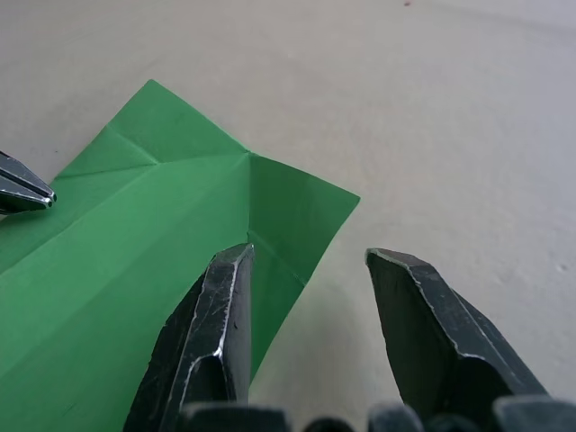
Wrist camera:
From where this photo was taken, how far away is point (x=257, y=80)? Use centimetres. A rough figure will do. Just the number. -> 20
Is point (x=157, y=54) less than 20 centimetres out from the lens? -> no
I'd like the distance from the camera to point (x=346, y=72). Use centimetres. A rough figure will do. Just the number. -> 20
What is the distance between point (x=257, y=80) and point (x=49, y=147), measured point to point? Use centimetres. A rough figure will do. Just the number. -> 13
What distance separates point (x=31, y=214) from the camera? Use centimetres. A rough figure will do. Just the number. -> 16
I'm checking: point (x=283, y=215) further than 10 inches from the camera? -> no
